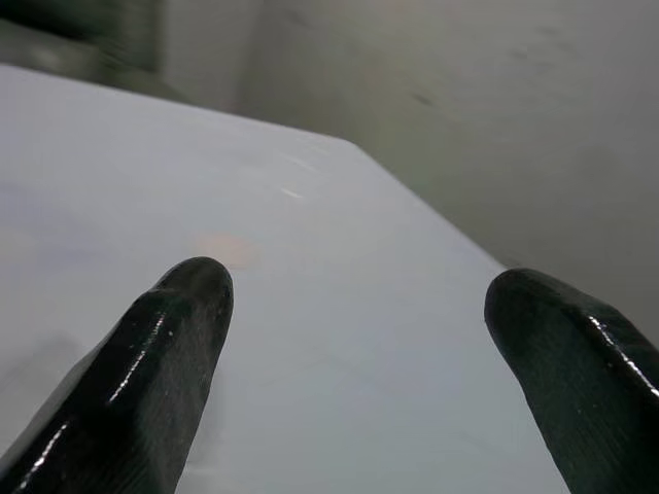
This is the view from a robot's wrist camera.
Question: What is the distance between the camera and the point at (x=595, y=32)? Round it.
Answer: Roughly 79 cm from the viewpoint.

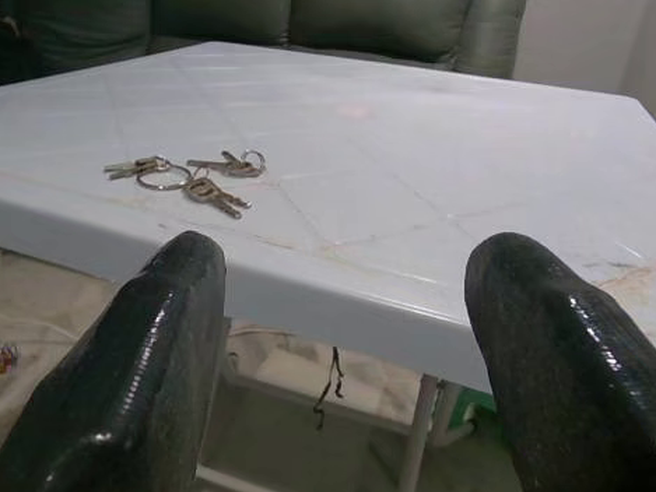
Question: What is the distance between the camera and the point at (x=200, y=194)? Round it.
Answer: Roughly 40 cm from the viewpoint.

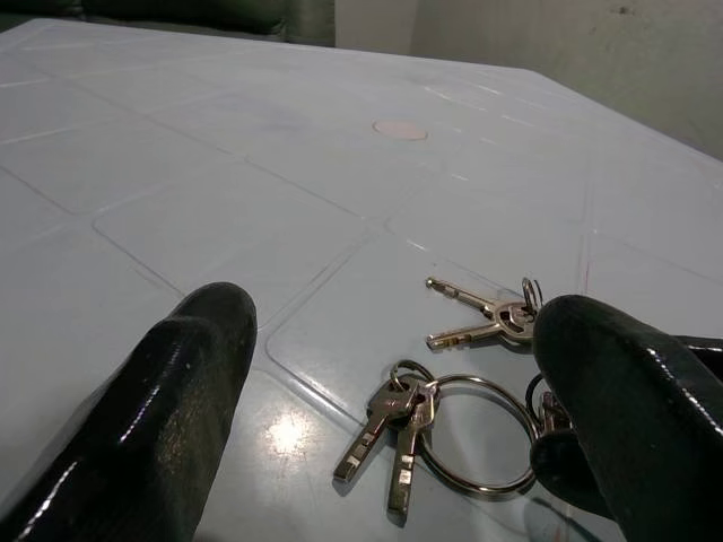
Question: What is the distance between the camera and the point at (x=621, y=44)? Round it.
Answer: Roughly 89 cm from the viewpoint.

